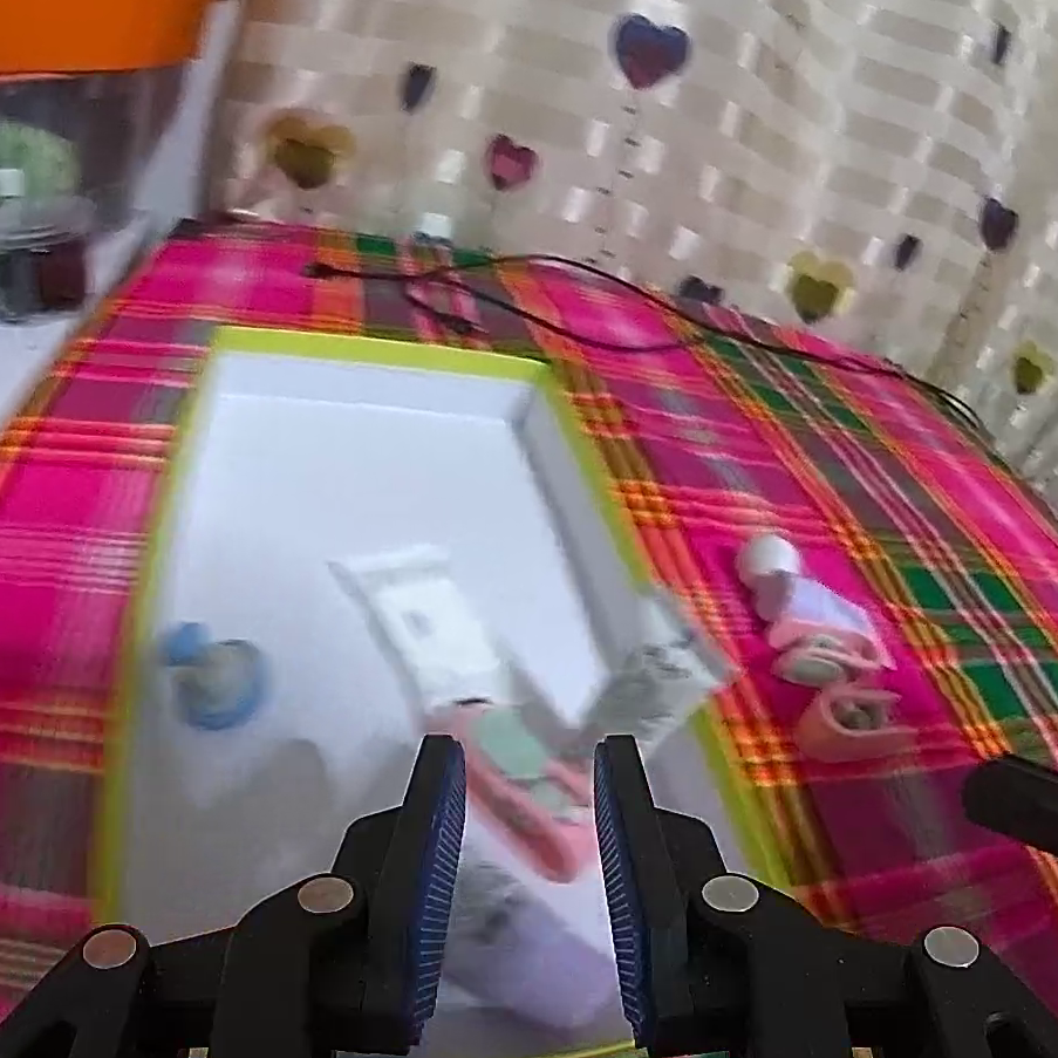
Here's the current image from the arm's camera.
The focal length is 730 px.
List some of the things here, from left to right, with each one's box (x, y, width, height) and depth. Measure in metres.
- pink plastic clip: [430, 702, 168, 180], 0.169 m
- white small packet: [564, 587, 172, 175], 0.160 m
- pink plastic clip: [770, 622, 122, 66], 0.255 m
- pink plastic clip: [796, 684, 116, 78], 0.239 m

